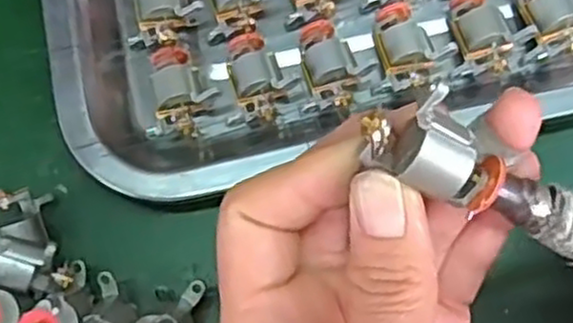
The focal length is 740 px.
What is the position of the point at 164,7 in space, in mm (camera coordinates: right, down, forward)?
(-45, -57, 276)

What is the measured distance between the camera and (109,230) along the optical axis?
269 mm

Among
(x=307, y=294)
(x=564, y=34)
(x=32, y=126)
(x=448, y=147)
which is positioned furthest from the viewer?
(x=32, y=126)

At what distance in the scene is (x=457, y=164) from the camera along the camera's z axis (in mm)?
159

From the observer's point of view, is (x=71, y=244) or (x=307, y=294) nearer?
(x=307, y=294)

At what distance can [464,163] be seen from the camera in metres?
0.158

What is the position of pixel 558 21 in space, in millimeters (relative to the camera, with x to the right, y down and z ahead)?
(99, -51, 262)

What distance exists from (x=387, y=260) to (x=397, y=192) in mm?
15

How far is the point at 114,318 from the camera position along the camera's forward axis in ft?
0.775

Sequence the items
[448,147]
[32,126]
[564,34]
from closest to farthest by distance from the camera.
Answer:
[448,147] → [564,34] → [32,126]

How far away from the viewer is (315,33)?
0.272 meters

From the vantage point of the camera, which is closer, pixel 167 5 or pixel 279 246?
pixel 279 246

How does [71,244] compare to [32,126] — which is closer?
[71,244]

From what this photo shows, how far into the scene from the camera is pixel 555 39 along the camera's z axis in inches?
10.39

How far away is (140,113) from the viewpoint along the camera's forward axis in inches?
10.96

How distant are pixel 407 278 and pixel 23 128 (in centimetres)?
18.6

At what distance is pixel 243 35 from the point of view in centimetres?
27.3

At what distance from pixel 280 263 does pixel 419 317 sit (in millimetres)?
37

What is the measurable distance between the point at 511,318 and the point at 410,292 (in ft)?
0.352

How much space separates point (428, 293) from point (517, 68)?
143 mm

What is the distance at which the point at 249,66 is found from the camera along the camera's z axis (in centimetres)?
26.7

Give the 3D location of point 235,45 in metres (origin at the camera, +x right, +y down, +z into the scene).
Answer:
(-0.019, -0.043, 0.273)
